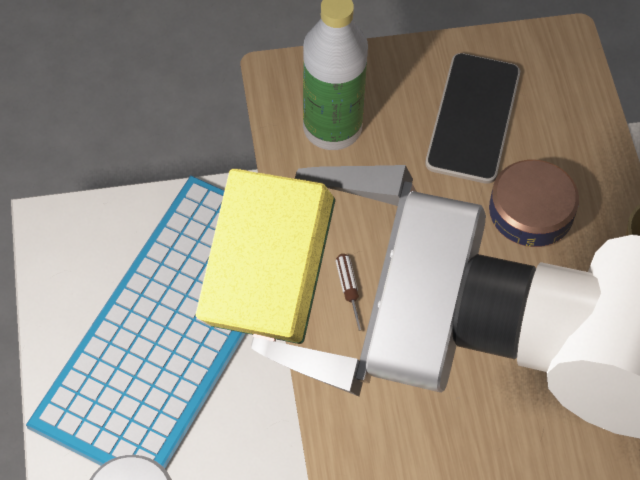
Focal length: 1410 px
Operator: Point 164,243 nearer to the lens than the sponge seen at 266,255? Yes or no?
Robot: no
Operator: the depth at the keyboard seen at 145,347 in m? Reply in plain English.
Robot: 1.31 metres, roughly.
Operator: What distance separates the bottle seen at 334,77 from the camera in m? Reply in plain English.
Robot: Looks like 1.33 metres.
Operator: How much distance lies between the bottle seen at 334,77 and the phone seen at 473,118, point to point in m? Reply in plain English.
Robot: My estimate is 0.19 metres.
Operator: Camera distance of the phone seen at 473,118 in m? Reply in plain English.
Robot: It's about 1.45 metres away.
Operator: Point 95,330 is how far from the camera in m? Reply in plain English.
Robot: 1.32 metres or so.
